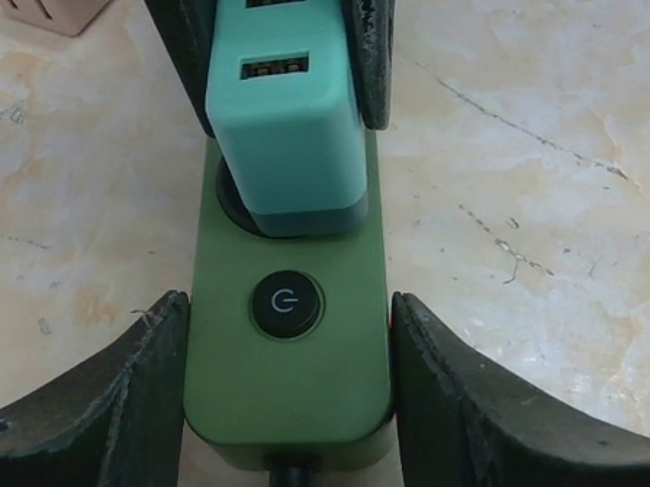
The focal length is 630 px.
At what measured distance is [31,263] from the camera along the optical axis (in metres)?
0.187

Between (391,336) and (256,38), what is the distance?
6.8 cm

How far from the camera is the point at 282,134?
0.110 meters

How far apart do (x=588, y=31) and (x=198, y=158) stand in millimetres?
139

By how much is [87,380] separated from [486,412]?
5.7 centimetres

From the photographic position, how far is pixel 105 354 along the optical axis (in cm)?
10.4

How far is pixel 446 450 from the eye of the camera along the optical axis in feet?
0.298

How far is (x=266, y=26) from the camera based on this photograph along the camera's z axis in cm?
11.5

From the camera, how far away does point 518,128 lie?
19.7cm

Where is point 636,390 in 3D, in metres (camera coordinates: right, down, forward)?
(0.075, 0.036, 0.157)

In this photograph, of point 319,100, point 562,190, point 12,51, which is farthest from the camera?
point 12,51

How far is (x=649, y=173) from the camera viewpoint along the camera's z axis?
7.32 inches

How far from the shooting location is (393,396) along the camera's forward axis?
12.9 cm

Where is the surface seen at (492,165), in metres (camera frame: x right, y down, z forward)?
(0.050, -0.024, 0.192)

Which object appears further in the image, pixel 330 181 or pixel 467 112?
pixel 467 112

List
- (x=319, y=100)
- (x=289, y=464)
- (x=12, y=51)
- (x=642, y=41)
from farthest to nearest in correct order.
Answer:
1. (x=12, y=51)
2. (x=642, y=41)
3. (x=289, y=464)
4. (x=319, y=100)

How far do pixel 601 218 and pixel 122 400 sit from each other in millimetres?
145

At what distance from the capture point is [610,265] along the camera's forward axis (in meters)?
0.173

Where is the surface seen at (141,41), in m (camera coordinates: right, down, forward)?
(-0.069, -0.076, 0.231)

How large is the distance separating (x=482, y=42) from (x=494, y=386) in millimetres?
155

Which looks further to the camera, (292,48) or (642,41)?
(642,41)

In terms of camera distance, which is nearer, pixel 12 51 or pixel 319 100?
pixel 319 100

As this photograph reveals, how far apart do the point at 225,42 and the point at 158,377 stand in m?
0.061
